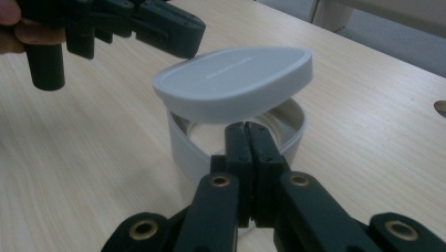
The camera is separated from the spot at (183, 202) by 0.210 meters.
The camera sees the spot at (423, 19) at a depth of 1.131 meters.
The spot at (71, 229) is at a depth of 0.189 meters.
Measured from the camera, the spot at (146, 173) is 0.229 meters away.
